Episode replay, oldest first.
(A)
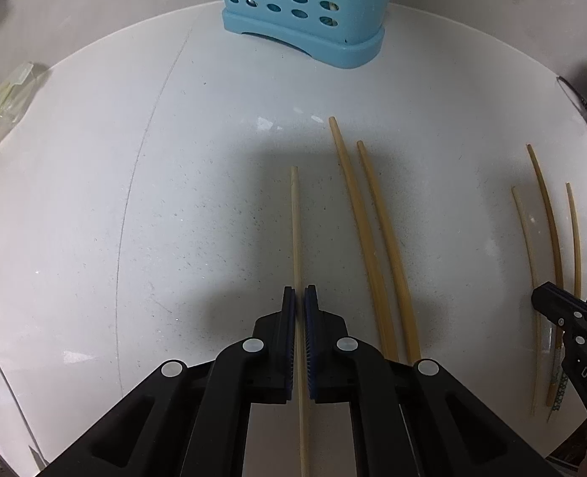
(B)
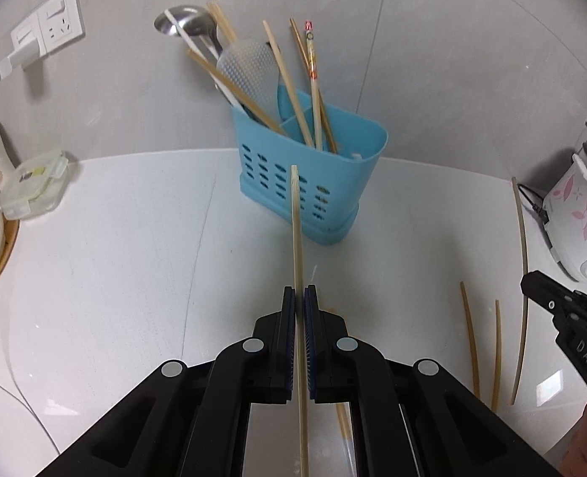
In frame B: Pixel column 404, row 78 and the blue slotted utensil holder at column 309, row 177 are 20.8 centimetres apart.
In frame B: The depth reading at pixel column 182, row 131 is 35.5 centimetres.
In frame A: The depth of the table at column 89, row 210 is 14.9 centimetres.
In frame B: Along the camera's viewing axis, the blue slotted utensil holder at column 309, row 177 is 24.1 centimetres out.
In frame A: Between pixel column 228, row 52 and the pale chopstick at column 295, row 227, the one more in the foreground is the pale chopstick at column 295, row 227.
